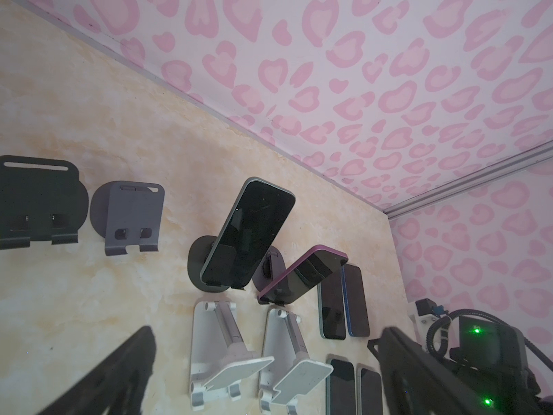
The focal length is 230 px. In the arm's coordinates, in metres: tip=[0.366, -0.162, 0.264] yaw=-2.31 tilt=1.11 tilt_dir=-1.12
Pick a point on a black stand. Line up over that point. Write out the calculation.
Black stand: pixel (35, 201)
Going straight down, the gripper lands at: (130, 347)
Gap right in the picture ≈ -0.123 m
Gap up in the picture ≈ 0.114 m
Picture right, in the arm's axes = (cos(yaw), sin(yaw)) = (cos(-2.31), sin(-2.31)) = (-0.674, -0.739)
Picture up, in the arm's axes = (-sin(yaw), cos(yaw)) = (0.739, -0.674)
Move = gap right · picture right + gap up · picture up = -0.123 · (-0.674, -0.739) + 0.114 · (0.739, -0.674) = (0.167, 0.014) m
New position = tip + move = (0.366, -0.162) + (0.167, 0.014) = (0.533, -0.148) m
Length of the move = √(0.167² + 0.014²) = 0.168 m
Lined up to begin with (within 0.02 m)? 0.168 ≥ 0.02, so no
